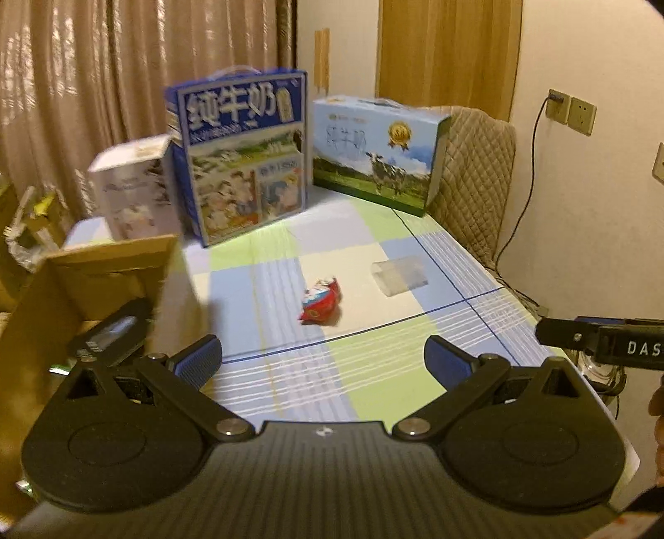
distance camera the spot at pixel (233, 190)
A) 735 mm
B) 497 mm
B)
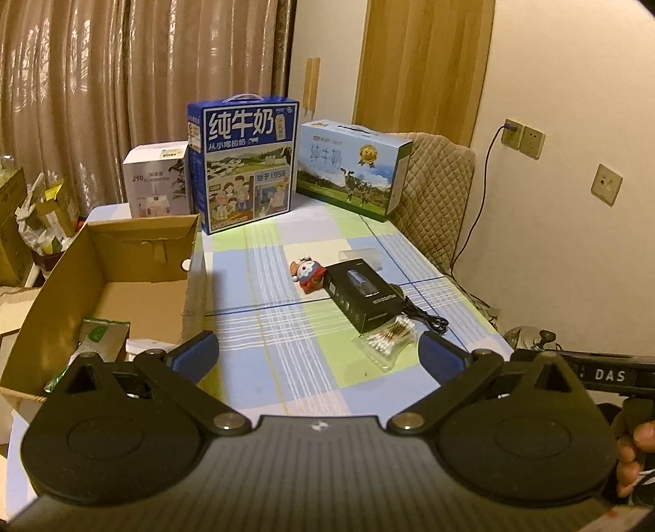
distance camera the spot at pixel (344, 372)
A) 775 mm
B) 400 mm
B)
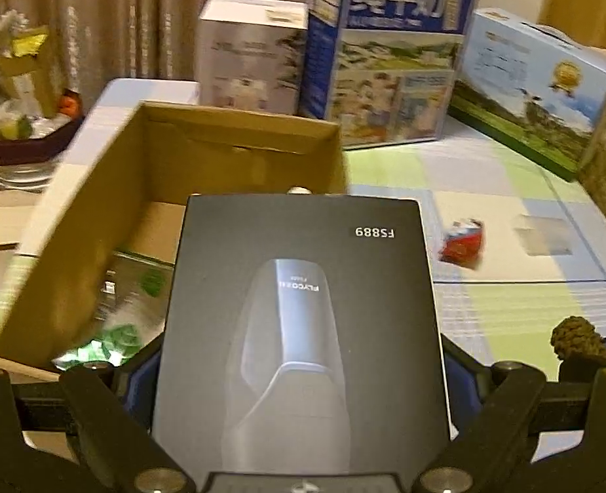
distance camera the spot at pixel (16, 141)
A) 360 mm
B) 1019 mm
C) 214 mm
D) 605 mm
B)
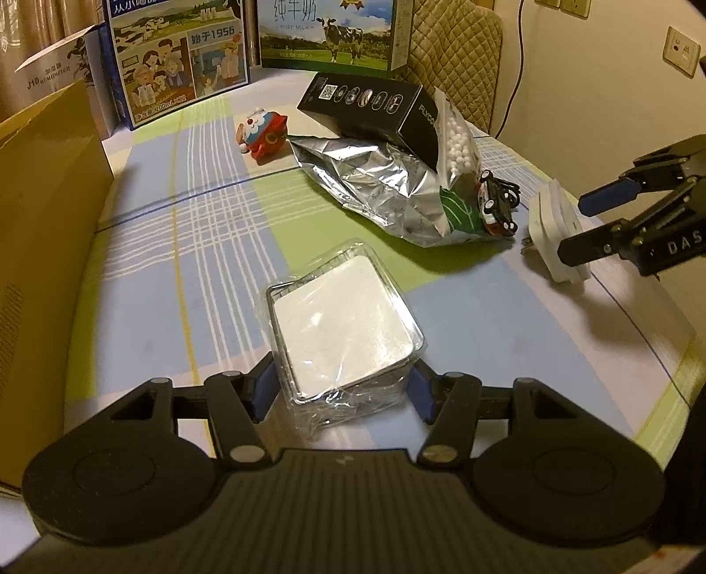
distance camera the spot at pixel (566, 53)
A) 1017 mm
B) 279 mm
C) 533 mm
C)
